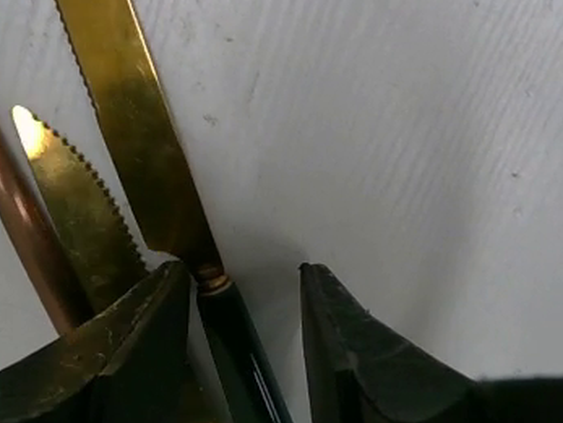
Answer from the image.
Input: Which would the camera see as farther away: the surface at (412, 397) or the surface at (296, 174)? Return JSON.
Output: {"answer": "surface at (296, 174)"}
Input: Tell me the distance between the camera and the surface at (114, 13). Give it in inches. Return JSON.
Output: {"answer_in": 5.2}
Input: Looking at this photo, what's the depth of the surface at (62, 217) (inches)? Return JSON.
Output: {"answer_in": 5.6}
Input: Based on this photo, what's the distance between the surface at (412, 397) and the surface at (472, 258) (inches)? Return JSON.
Output: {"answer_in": 3.5}
Input: What is the distance between the camera and the surface at (64, 141) (inches)? Return JSON.
Output: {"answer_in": 5.4}
Input: Please compute the straight-line distance between the surface at (62, 217) and the surface at (296, 174). Give it in inches. Return JSON.
Output: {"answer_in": 2.1}
Input: Compute the norm of the vector from the surface at (187, 94) to the surface at (64, 141). Give it in inches. Return JSON.
Output: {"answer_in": 1.1}
